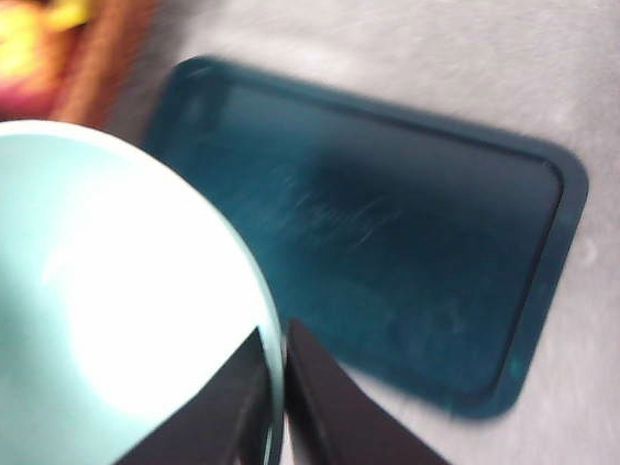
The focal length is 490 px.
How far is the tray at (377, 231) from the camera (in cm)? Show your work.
Actual size ≈ 24.3 cm
Edge pixels: (170, 166), (552, 296)
Size in pixels = √((552 − 170)² + (296 − 166)²) = 404 px
Distance from the camera = focal length × actual size / size in pixels = 490 × 24.3 / 404 = 29.5 cm
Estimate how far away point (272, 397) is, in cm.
9.9
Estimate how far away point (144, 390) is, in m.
0.17
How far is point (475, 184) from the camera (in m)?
0.28
